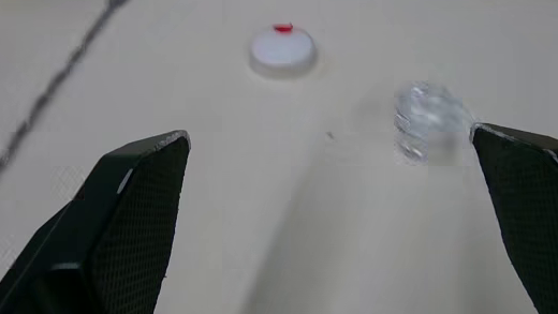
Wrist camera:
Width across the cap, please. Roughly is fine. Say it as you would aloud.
Forty millimetres.

